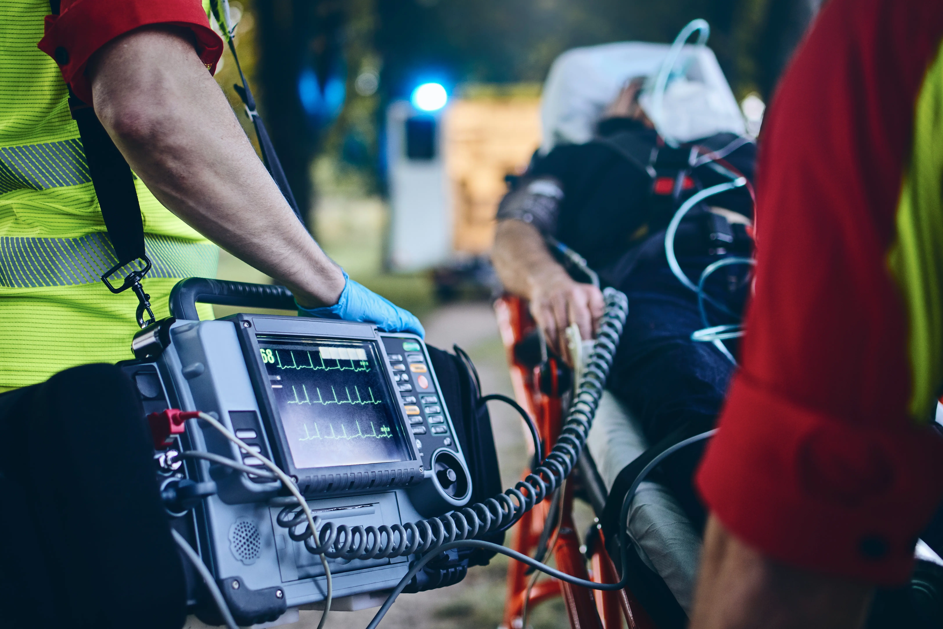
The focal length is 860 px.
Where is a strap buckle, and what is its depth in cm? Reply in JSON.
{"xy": [136, 288], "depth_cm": 95.2}
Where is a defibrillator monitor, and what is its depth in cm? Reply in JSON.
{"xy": [333, 402], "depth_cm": 93.3}
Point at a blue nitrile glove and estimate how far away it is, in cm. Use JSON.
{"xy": [367, 310], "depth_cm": 106.8}
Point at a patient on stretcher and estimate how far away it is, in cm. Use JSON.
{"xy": [632, 260], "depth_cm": 158.0}
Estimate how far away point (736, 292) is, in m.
1.506
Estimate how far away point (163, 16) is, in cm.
83.3
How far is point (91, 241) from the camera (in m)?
0.983
